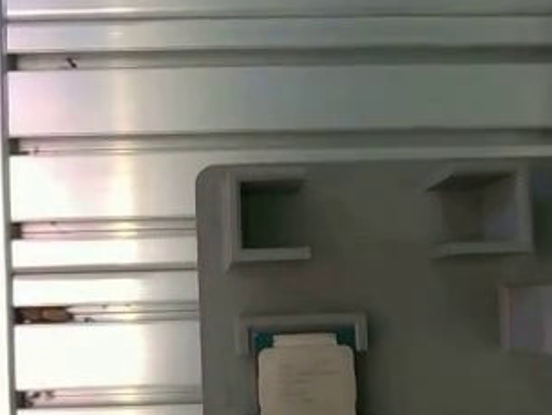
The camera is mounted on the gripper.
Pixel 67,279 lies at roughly 33.3 centimeters from the camera.
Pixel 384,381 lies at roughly 33.2 centimeters from the camera.
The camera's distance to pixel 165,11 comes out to 35.3 centimeters.
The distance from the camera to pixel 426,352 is 33.5 centimeters.
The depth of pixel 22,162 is 33.7 centimeters.
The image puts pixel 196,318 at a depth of 33.5 centimeters.
